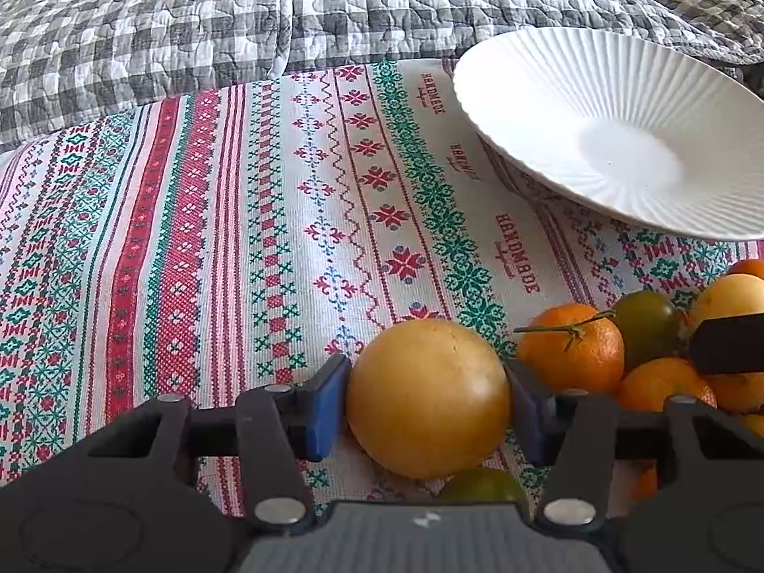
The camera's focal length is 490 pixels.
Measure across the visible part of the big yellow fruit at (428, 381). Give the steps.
Actual size ≈ 4.6 cm
Edge pixels: (428, 319), (428, 478)
Size in pixels = 478 - 319 = 159 px
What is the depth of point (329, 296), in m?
0.190
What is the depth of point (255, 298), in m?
0.189
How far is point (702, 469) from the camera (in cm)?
6.4
